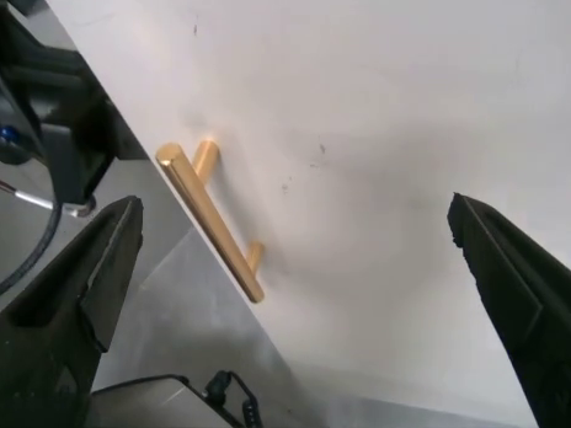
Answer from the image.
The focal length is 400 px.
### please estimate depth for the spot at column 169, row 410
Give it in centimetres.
Around 57.9 cm

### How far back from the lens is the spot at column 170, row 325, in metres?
Around 0.885 m

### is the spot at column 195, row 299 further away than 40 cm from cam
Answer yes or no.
Yes

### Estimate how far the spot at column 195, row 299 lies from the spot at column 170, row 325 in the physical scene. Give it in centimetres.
Around 7.7 cm

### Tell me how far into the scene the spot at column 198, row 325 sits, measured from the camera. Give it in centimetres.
Around 87.5 cm

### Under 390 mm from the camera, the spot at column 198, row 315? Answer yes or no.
No

